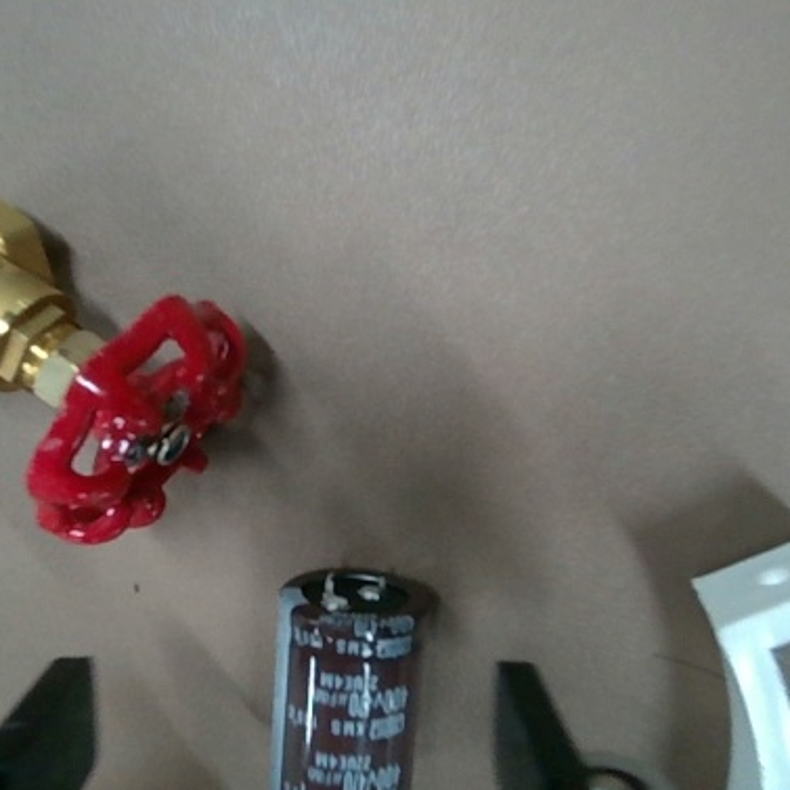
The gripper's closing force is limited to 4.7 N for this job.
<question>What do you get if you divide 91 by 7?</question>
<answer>Dividing 91 by 7 gives 13.</answer>
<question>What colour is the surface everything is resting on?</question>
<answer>Greyish beige</answer>
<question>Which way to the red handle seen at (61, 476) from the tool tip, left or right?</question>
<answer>left</answer>
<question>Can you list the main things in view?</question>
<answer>A valve, a capacitor, a white object and dark gripper tips</answer>
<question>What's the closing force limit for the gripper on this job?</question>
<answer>The gripper's closing force is limited to 4.7 N.</answer>
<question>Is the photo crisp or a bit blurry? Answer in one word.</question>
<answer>Blurry</answer>
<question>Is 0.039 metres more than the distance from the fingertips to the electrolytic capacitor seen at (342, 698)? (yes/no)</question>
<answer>Yes.</answer>
